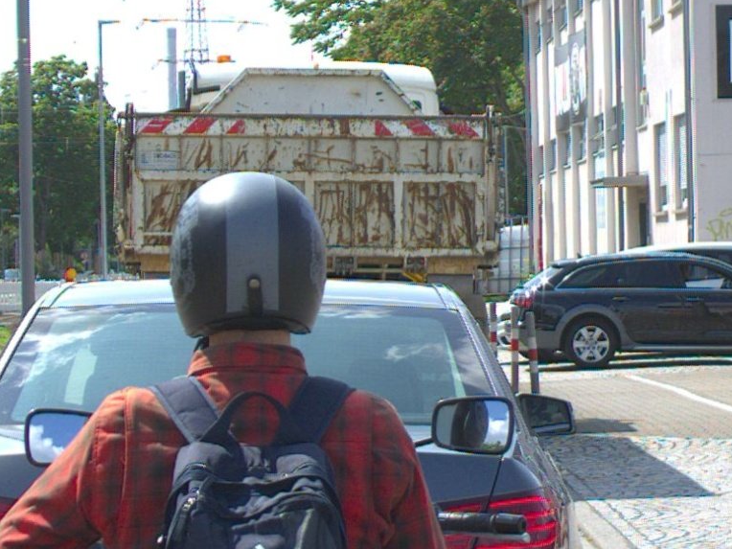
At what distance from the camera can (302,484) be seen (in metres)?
4.77

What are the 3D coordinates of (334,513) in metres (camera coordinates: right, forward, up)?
(-0.04, 4.67, -0.34)

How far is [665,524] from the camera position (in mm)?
18476

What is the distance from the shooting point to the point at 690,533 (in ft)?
58.5

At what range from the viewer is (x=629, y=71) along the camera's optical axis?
66.7m

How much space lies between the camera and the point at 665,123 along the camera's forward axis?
195ft

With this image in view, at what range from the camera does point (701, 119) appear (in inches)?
2076

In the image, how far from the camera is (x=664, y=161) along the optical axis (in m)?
59.5

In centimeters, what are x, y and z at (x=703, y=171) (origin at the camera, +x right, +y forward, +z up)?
(542, 5276, 165)

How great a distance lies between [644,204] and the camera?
63664 millimetres

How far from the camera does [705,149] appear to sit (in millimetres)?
52687
